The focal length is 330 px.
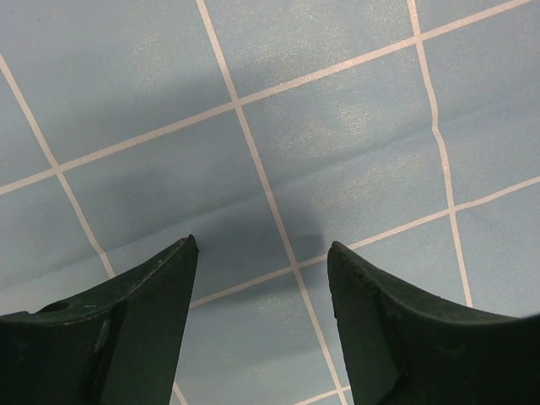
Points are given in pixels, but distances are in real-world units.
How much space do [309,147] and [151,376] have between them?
10.6 centimetres

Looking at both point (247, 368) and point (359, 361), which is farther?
point (247, 368)

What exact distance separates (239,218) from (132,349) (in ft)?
0.266

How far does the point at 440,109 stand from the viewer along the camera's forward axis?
5.81 inches

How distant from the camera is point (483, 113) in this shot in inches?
5.89

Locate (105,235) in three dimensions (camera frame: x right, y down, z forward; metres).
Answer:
(-0.073, 0.014, 0.151)

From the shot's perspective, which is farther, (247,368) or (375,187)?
(247,368)

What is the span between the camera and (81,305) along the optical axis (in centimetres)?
7.4

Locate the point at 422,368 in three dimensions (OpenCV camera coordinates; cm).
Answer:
(2.9, 3.0, 6.1)

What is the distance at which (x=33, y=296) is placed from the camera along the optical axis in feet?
0.511

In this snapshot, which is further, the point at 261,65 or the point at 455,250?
the point at 455,250

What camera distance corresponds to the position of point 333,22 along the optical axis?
13.5cm

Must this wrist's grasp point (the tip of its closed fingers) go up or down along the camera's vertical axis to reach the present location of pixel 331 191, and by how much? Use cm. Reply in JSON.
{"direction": "up", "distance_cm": 2.5}

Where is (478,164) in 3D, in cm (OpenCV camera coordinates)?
(10.2, -1.9, 15.6)

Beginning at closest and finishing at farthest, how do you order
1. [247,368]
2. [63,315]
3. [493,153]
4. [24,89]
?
1. [63,315]
2. [24,89]
3. [493,153]
4. [247,368]

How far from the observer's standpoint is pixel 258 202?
0.500ft

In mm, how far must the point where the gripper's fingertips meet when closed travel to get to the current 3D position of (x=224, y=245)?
18

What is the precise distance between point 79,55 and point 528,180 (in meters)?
0.211

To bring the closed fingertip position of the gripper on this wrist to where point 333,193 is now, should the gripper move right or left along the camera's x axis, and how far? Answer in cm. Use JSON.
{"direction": "right", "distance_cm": 3.4}

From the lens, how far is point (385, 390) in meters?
0.079

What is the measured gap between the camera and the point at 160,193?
14.8cm

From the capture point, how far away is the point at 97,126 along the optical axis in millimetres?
138

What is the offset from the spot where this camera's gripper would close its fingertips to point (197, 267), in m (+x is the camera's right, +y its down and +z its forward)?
(-0.030, 0.010, 0.006)

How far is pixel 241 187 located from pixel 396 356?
9.7 cm

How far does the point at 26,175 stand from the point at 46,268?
0.144 feet

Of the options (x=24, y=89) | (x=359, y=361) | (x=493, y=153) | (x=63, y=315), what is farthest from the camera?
(x=493, y=153)

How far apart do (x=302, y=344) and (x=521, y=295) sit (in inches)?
4.82
